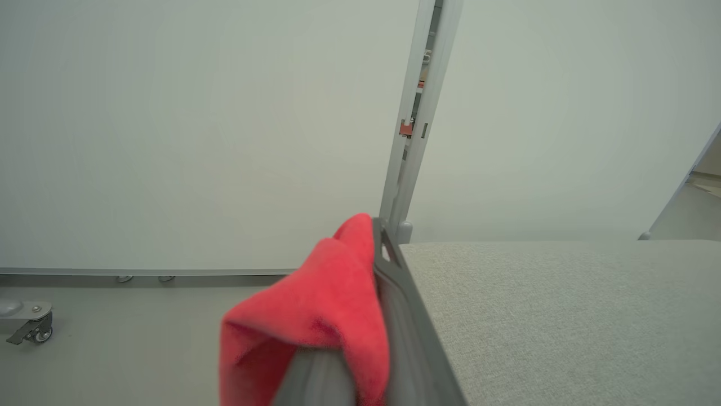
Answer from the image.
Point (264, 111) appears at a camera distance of 553 mm.
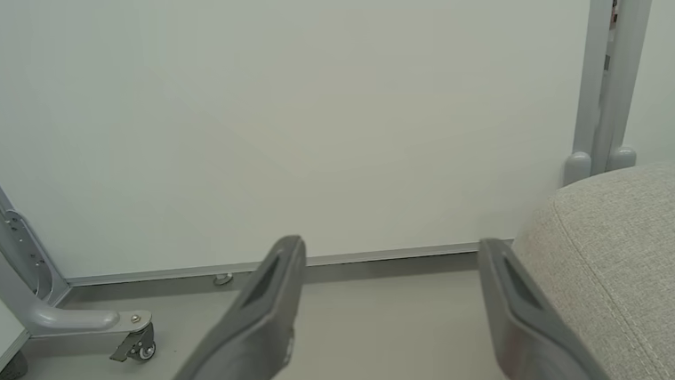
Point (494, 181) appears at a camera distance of 691 mm.
